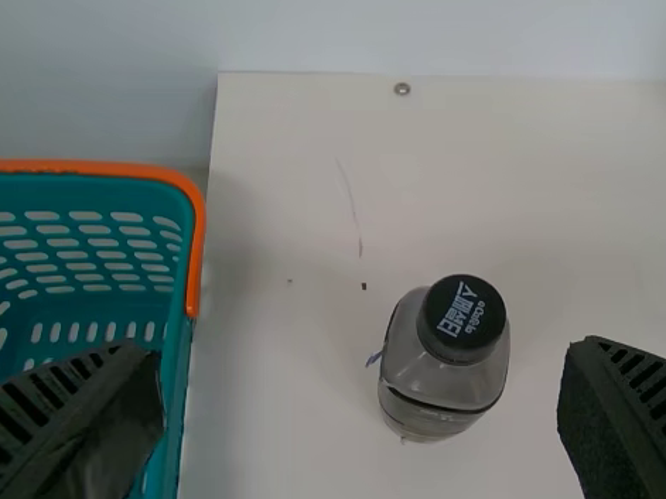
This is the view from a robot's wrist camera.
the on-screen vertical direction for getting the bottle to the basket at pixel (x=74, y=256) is up
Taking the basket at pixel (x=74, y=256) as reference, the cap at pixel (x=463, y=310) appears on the right side in the photo.
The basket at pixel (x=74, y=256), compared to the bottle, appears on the left side in the image.
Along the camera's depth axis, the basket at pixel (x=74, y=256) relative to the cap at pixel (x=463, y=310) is farther.
